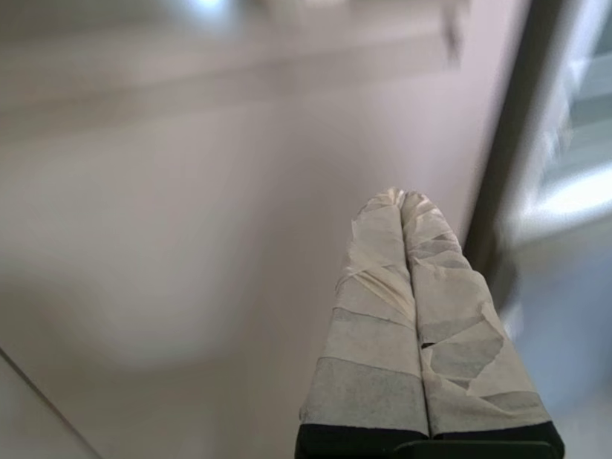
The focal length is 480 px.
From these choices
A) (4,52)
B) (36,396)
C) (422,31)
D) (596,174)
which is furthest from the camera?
(596,174)

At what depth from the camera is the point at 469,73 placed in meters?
0.43

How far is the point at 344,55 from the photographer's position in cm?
38.2

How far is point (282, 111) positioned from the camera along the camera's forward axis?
39.6cm

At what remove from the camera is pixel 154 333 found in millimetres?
514

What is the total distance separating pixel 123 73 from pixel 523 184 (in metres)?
0.44

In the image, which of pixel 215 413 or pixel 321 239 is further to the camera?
pixel 215 413

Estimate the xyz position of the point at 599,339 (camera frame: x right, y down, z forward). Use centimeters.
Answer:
(53.3, 20.1, 83.8)

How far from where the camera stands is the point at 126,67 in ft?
1.09

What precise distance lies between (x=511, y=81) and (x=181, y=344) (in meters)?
0.45

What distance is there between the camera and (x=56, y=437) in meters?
0.57

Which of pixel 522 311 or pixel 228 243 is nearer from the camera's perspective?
pixel 228 243

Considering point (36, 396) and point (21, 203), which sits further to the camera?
point (36, 396)

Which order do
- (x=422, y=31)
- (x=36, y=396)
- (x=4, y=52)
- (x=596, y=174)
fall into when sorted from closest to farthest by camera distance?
(x=4, y=52), (x=422, y=31), (x=36, y=396), (x=596, y=174)

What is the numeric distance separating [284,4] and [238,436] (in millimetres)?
598

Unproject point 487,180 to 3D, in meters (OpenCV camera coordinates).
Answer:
(0.223, -0.062, 0.585)

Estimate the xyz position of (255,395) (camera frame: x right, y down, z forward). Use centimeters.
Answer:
(-6.8, 22.4, 66.9)

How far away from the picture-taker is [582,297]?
26.79 inches

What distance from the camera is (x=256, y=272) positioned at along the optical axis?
51.1cm

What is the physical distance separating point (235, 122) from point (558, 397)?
92.8 cm

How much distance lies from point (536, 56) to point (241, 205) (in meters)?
0.32

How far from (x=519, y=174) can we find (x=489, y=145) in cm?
4.8

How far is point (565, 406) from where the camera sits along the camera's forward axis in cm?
104.7
